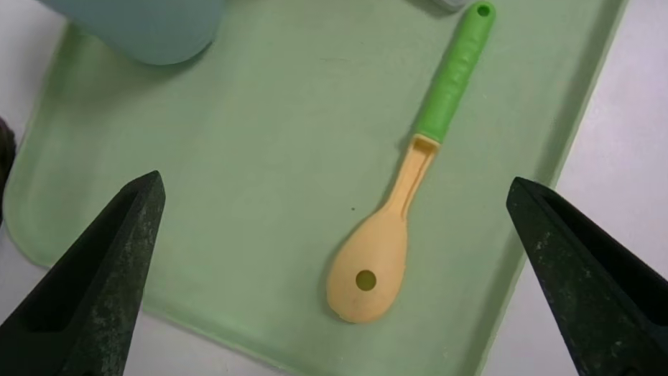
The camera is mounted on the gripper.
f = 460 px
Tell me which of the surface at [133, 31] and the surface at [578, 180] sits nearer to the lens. surface at [133, 31]
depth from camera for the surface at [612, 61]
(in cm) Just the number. 24.2
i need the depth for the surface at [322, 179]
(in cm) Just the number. 24.5
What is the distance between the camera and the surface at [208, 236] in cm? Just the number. 24.7
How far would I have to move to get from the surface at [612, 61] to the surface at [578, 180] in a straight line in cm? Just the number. 6.2
